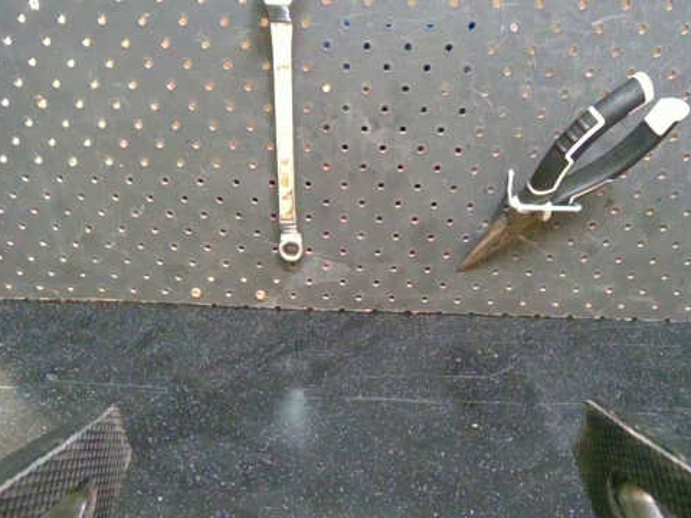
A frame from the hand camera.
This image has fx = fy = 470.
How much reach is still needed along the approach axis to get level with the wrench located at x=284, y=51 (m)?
That'd be 0.246 m.
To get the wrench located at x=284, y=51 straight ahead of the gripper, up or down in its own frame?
It's up in the gripper's frame.
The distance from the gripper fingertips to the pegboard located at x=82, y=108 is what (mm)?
Estimated at 319 mm.
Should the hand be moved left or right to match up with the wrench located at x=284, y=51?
For the wrench located at x=284, y=51, it's left.
